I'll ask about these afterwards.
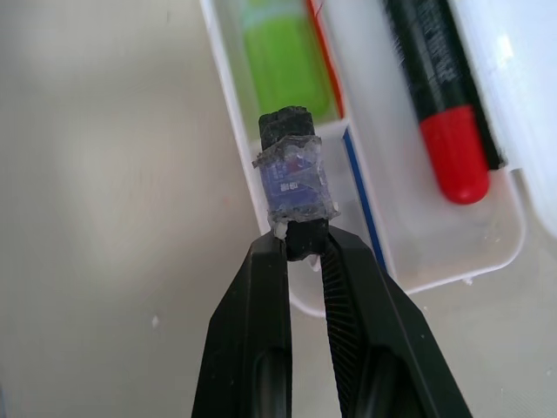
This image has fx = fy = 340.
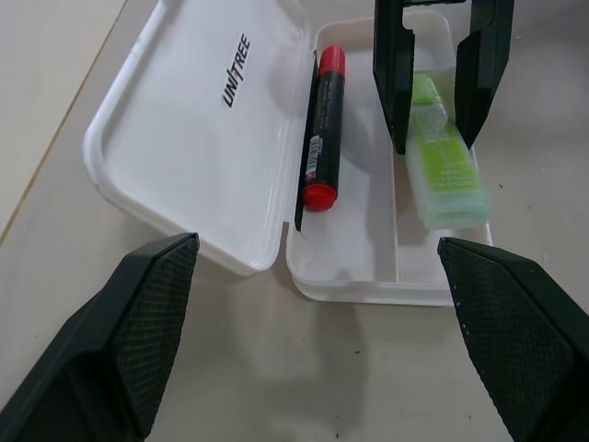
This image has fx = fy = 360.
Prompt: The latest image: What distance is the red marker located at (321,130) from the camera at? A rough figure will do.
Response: roughly 20 centimetres

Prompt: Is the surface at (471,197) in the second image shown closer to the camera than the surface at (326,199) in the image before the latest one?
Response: no

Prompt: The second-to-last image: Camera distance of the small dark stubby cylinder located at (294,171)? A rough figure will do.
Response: roughly 9 centimetres

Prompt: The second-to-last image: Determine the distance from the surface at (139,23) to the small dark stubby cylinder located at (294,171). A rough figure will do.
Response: roughly 11 centimetres

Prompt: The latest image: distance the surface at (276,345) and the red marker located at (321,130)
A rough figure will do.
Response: roughly 12 centimetres

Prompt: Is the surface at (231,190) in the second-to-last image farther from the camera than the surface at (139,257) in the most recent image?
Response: yes

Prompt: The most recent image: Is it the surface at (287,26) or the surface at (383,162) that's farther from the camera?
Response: the surface at (287,26)

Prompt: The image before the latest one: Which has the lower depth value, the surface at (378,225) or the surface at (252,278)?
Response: the surface at (252,278)

